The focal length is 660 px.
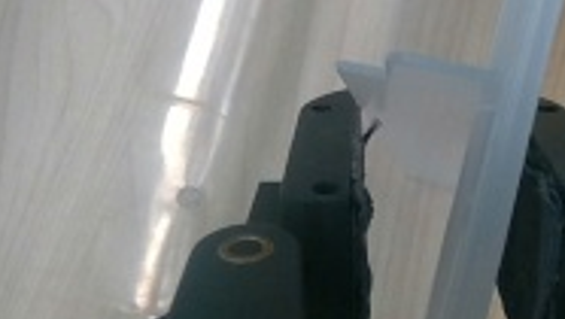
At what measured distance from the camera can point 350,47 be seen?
175 mm

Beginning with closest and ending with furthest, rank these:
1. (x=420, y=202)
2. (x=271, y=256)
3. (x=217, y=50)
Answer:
(x=271, y=256) < (x=420, y=202) < (x=217, y=50)

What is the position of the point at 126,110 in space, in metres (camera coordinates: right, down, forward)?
(-0.042, -0.013, 0.190)

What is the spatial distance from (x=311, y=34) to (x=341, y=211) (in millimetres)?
106

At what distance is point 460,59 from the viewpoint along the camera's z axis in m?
0.166

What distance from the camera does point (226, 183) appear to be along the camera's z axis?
7.06 inches

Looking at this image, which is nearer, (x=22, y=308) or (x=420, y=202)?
(x=420, y=202)

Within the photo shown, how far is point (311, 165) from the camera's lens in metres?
0.089

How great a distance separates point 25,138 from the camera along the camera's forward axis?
197 mm

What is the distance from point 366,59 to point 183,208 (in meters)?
0.063

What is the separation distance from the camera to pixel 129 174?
18.7 centimetres

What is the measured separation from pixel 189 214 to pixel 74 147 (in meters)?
0.039

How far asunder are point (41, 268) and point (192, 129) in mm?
56

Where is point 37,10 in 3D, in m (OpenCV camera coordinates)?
(-0.069, -0.043, 0.202)

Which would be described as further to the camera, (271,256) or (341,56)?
(341,56)

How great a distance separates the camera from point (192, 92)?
0.186 meters

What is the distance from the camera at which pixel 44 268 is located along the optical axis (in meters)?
0.190

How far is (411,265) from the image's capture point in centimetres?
16.3

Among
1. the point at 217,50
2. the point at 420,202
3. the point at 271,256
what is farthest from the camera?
the point at 217,50

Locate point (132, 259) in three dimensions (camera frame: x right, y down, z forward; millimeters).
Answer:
(-39, 27, 184)

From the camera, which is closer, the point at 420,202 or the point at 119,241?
the point at 420,202

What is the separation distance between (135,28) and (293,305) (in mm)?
142
